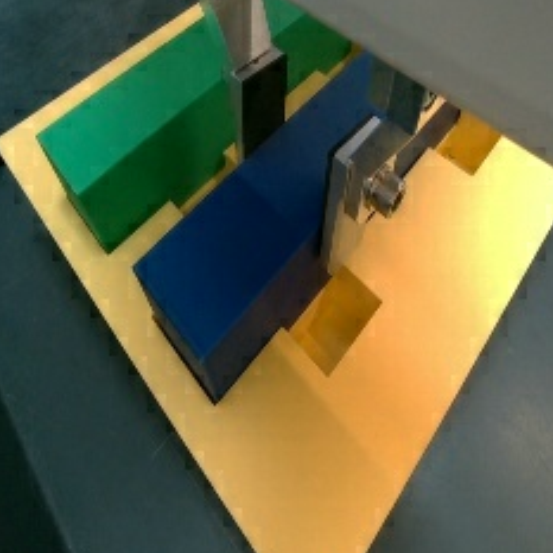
> So how far away from us is pixel (426, 188) in this picture (cm)?
About 17.0 cm.
> the depth at pixel (153, 328) (cm)?
About 14.5 cm.
> Let me know the depth of pixel (257, 297). Give it in cm.
About 11.6 cm.
> Please report the distance between the lens and pixel (342, 485). Give it in cm.
About 11.7 cm.
> Estimate depth: pixel (229, 124). Give it in cm.
About 18.3 cm.
> Pixel (463, 319) is how far from the camera (cm)?
About 14.0 cm.
> What's the depth to pixel (188, 435) (cm)?
About 12.6 cm.
